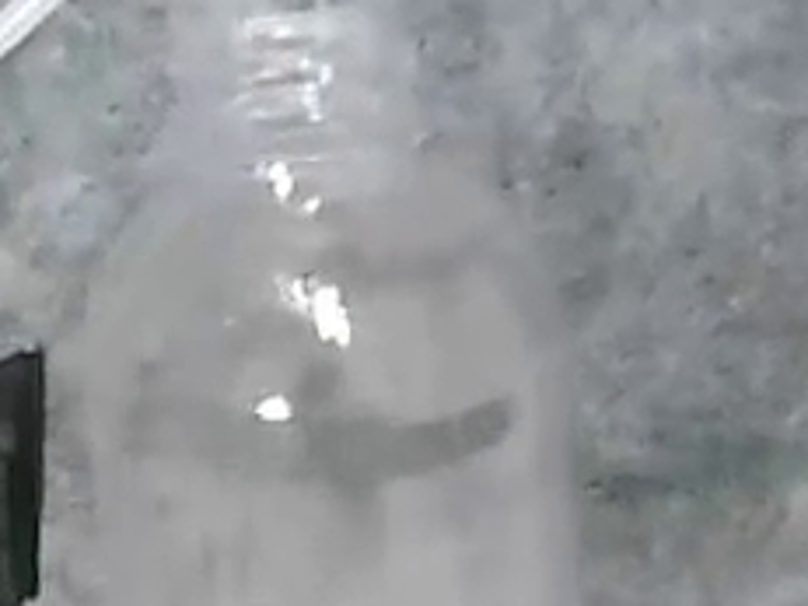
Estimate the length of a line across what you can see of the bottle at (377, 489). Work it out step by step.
Real size ≈ 5.1 cm
Opposite edges: (102, 514), (572, 472)
Size in the image = √((572 - 102)² + (514 - 472)²) = 472 px
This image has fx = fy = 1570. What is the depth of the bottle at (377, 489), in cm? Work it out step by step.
Distance = focal length · real size / size in the image = 1570 · 5.1 / 472 = 17.0 cm
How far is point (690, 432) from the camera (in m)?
0.173
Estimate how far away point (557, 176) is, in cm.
16.1
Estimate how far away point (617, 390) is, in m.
0.170
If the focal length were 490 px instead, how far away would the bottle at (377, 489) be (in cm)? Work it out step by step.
Distance = focal length · real size / size in the image = 490 · 5.1 / 472 = 5.3 cm
